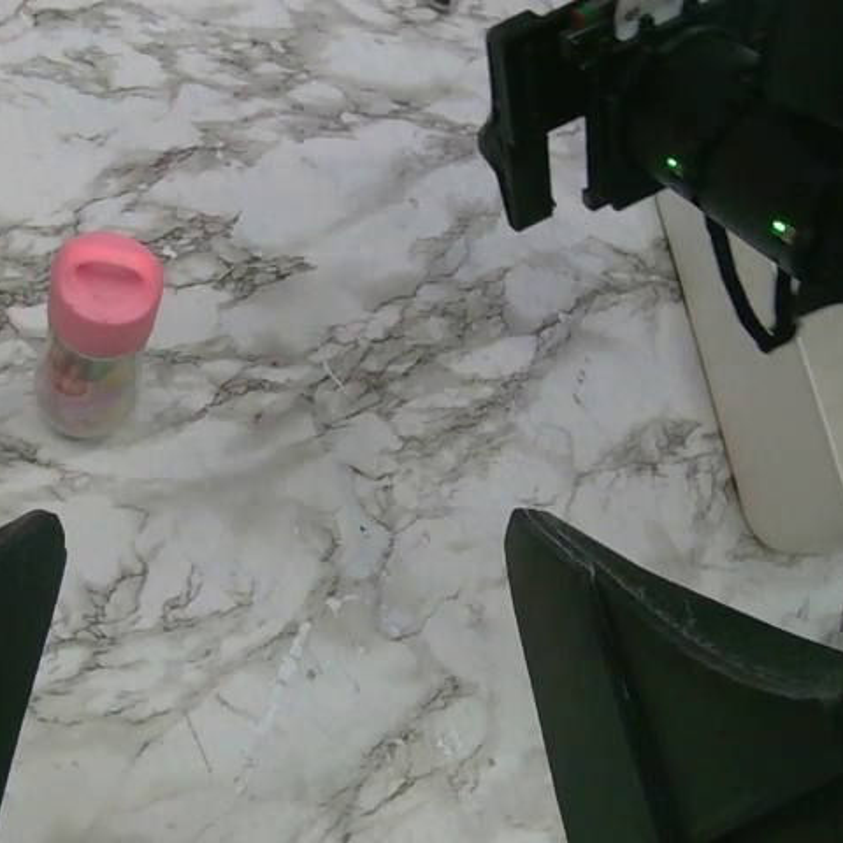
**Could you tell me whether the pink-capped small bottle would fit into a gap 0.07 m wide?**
Yes

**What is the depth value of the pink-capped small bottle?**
~0.281 m

